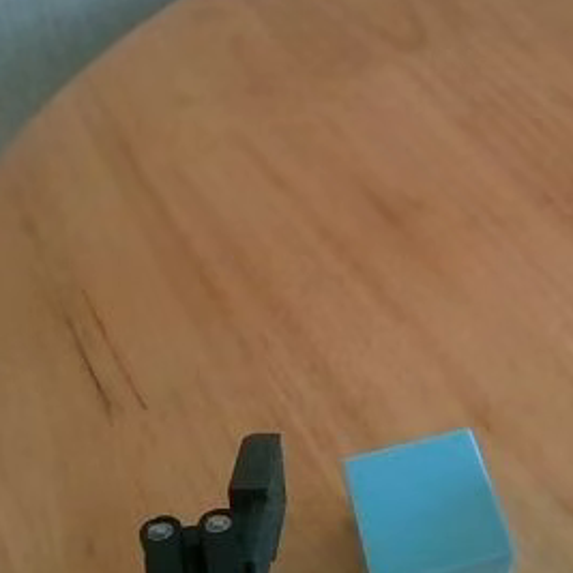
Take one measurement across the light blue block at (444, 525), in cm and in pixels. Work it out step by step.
True size ≈ 3.0 cm
Opposite edges: (361, 544), (501, 513)
Apparent size = sqrt((501 - 361)^2 + (544 - 513)^2) = 143 px
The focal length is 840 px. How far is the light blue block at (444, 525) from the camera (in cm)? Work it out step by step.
Depth = focal length * true size / apparent size = 840 * 3.0 / 143 = 17.6 cm
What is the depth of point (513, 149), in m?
0.296
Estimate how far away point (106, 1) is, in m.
0.423
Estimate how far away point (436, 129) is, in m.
0.304
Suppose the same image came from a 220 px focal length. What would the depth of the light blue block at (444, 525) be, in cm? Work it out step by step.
Depth = focal length * true size / apparent size = 220 * 3.0 / 143 = 4.6 cm
